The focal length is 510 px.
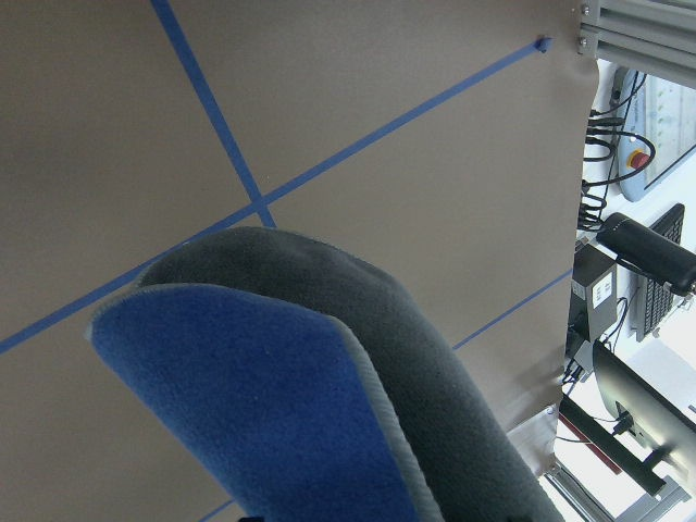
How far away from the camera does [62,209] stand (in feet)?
1.19

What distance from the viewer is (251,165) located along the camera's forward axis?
0.42 meters

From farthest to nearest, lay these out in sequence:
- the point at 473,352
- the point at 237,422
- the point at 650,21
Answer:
1. the point at 473,352
2. the point at 650,21
3. the point at 237,422

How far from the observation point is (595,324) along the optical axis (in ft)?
3.48

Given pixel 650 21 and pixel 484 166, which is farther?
pixel 484 166

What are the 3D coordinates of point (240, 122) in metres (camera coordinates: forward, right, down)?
(0.392, -0.083, -0.110)

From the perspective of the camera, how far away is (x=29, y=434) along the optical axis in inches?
17.90

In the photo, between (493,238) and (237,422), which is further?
(493,238)

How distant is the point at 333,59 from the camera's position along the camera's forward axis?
1.318ft

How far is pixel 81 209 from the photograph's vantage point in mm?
368

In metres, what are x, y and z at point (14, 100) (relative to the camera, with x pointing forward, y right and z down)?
(0.311, -0.206, -0.101)

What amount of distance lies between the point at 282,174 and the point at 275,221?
4.6 cm

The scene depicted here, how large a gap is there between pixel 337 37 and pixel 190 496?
55.3cm

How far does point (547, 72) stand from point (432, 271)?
0.25 metres

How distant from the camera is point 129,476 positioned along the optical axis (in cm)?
55.3

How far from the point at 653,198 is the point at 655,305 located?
44.8cm

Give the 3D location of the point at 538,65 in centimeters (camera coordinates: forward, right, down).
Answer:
(51.8, 19.5, -20.3)

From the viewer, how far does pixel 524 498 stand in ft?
0.51

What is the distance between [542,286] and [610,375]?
14.43 inches

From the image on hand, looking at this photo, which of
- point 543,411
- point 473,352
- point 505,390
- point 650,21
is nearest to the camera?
point 650,21

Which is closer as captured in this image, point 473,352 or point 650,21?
point 650,21

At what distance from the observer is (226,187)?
41.7cm

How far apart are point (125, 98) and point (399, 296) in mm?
249
